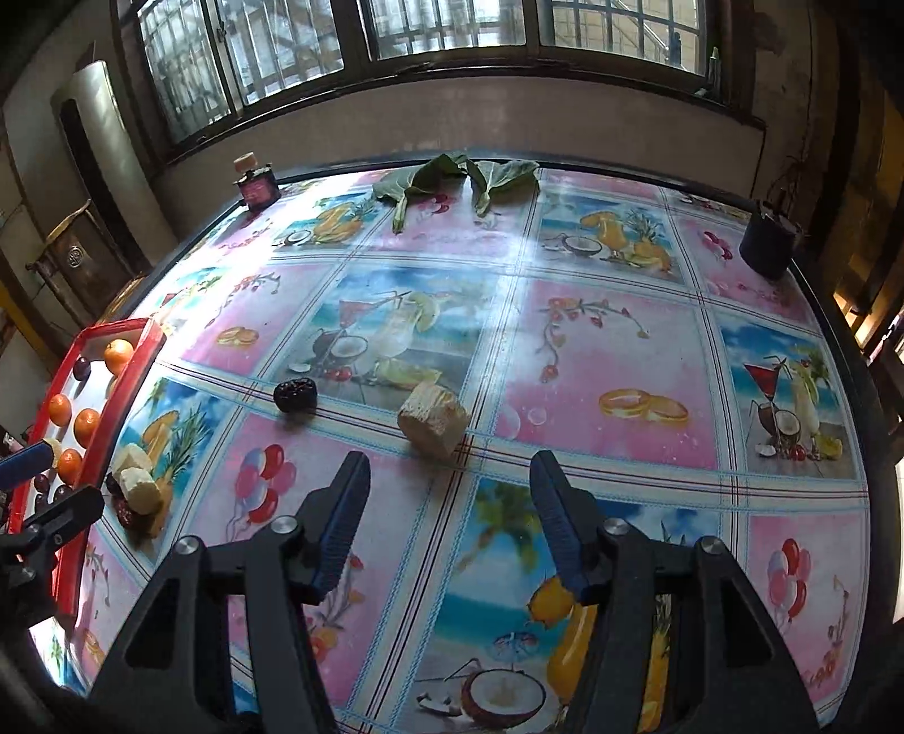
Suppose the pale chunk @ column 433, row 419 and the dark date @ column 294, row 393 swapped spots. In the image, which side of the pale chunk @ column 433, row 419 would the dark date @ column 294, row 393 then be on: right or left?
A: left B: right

B: right

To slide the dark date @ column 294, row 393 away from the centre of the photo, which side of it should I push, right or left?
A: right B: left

A: right

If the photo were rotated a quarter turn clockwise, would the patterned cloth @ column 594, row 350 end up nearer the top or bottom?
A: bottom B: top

A: bottom

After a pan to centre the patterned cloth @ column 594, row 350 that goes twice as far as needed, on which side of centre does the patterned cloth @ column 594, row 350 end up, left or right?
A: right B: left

B: left

